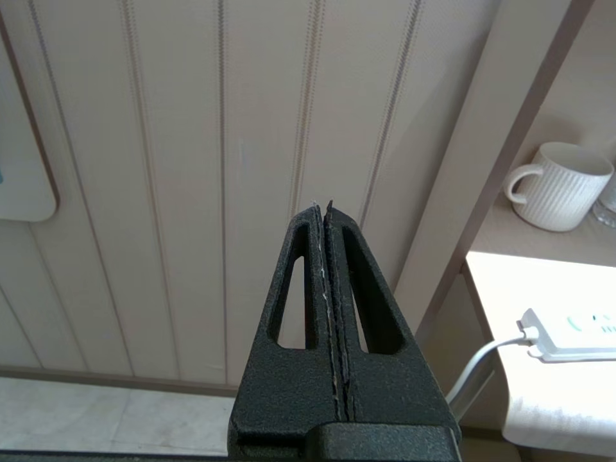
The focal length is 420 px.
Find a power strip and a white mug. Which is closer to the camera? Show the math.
Power strip: at (584, 335), depth ~ 39.6 cm
White mug: at (564, 177), depth ~ 51.2 cm
Comparison: 39.6 < 51.2
Closer to the camera: power strip
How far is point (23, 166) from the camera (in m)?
0.661
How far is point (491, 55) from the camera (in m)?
0.473
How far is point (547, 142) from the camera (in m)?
0.575
